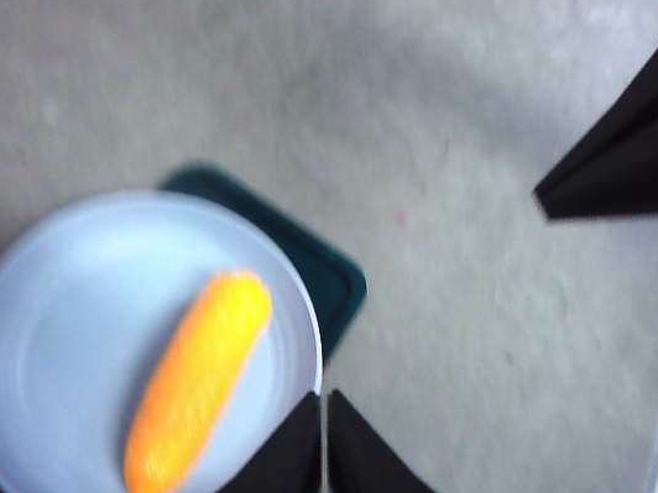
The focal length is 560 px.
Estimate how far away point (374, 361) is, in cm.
39.8
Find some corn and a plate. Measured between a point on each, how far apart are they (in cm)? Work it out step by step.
Corn: pixel (194, 387), depth ≈ 32.5 cm
Plate: pixel (55, 345), depth ≈ 34.5 cm
Difference in the image plane ≈ 9.2 cm
Depth difference = 34.5 − 32.5 = 2.0 cm
Distance = √(difference in the image plane² + depth difference²) = √(9.2² + 2.0²) = 9.4 cm
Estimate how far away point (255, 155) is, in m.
0.45
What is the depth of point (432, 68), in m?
0.53
